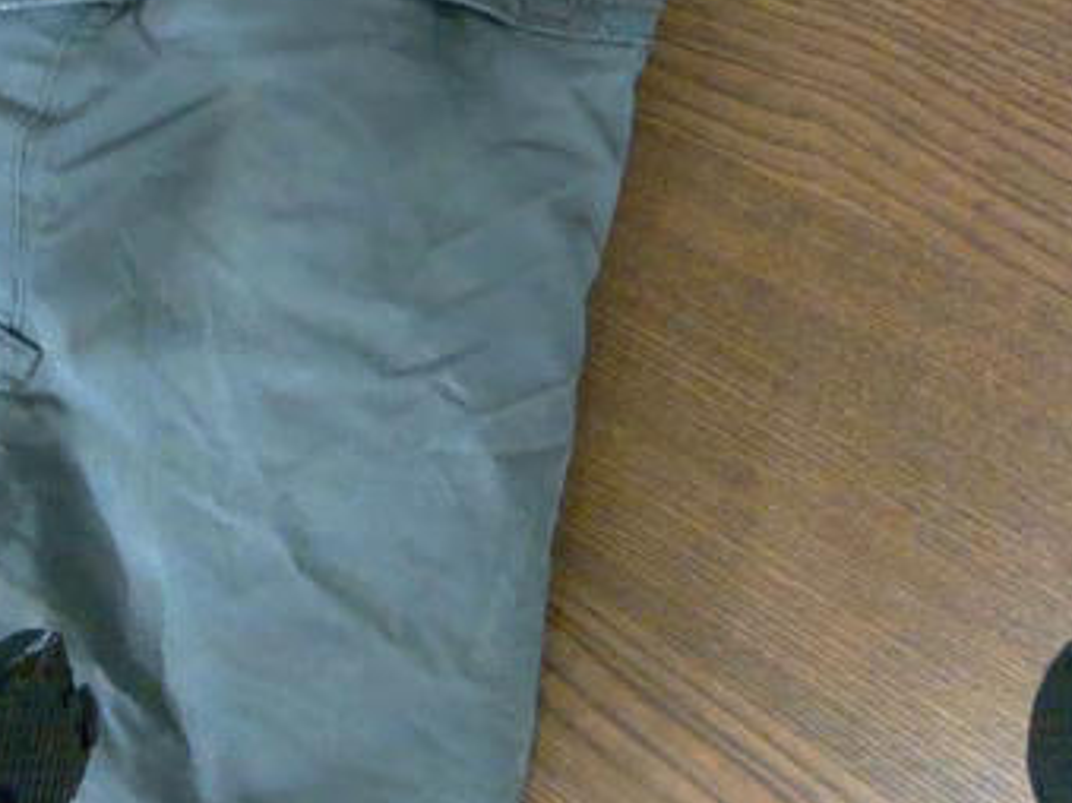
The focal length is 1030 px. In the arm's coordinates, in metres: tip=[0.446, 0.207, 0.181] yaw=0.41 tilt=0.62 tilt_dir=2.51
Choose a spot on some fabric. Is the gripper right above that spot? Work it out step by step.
Fabric: pixel (197, 447)
Where the gripper would land: (800, 512)
Gap right in the image ≈ -0.150 m
Gap up in the image ≈ 0.015 m
Image right, in the arm's axes = (cos(yaw), sin(yaw)) = (cos(0.41), sin(0.41)) = (0.917, 0.399)
Image up, in the arm's axes = (-sin(yaw), cos(yaw)) = (-0.399, 0.917)
Move = gap right * image right + gap up * image up = -0.150 * (0.917, 0.399) + 0.015 * (-0.399, 0.917) = (-0.144, -0.046) m
New position = tip + move = (0.446, 0.207) + (-0.144, -0.046) = (0.302, 0.161) m
Distance to move = sqrt((-0.144)^2 + (-0.046)^2) = 0.151 m
Lined up (within 0.02 m)? 0.151 >= 0.02, so no
